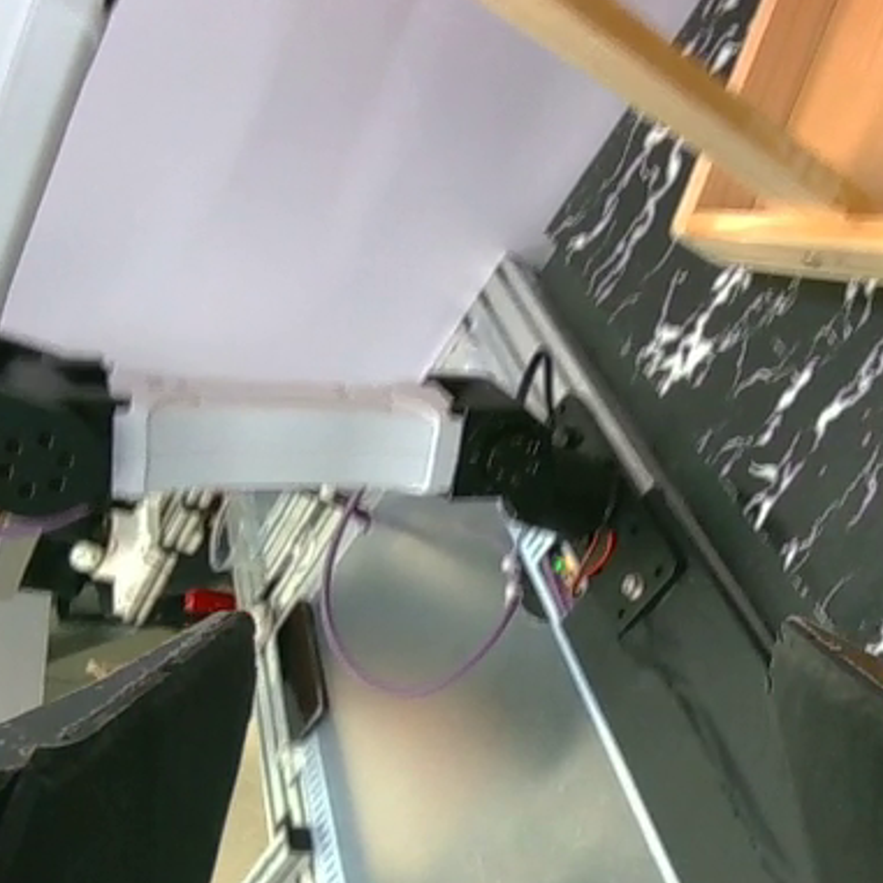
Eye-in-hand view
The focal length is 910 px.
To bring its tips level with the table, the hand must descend 34 cm.
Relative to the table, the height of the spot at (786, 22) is 4 cm.
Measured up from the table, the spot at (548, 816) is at 0 cm.
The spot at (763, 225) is 5 cm above the table.
